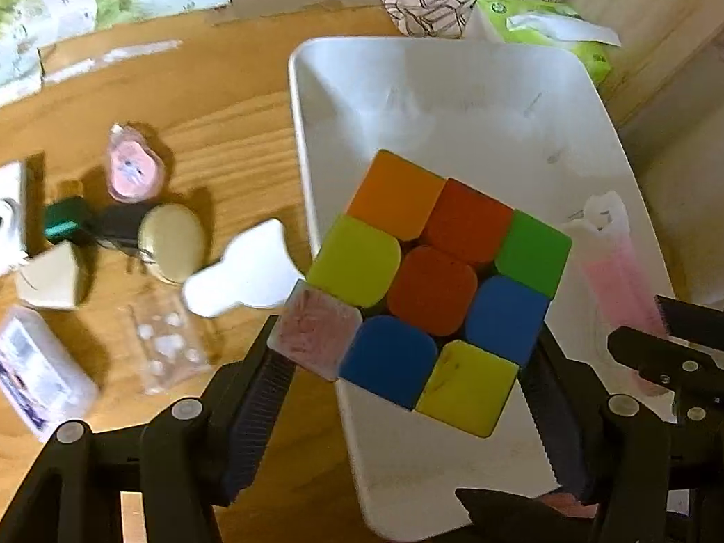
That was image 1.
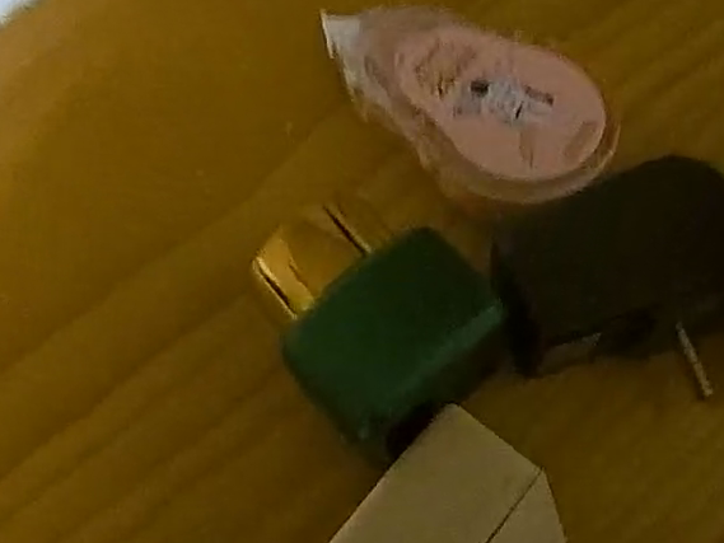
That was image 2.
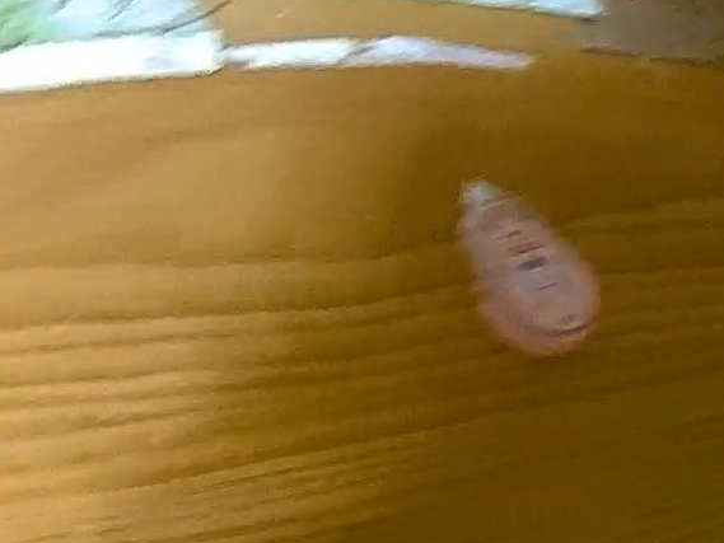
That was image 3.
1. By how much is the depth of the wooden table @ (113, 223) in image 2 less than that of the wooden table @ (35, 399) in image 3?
6.4 cm
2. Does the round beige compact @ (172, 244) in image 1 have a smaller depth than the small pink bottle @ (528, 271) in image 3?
yes
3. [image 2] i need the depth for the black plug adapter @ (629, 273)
15.0 cm
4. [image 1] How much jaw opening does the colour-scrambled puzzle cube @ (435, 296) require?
5.4 cm
